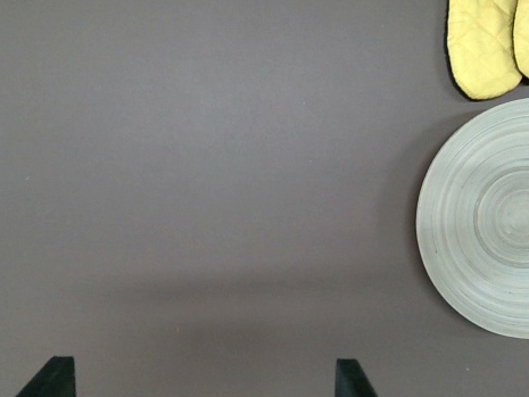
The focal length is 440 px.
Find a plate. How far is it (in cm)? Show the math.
Position in the image: (519, 286)
Edges: (506, 104), (506, 335)
Size in the image = 335 - 104 = 231 px
True size ≈ 28.5 cm
Depth = focal length · true size / size in the image = 440 · 28.5 / 231 = 54.3 cm
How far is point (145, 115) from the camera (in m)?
0.568
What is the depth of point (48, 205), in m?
0.578
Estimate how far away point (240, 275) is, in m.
0.579
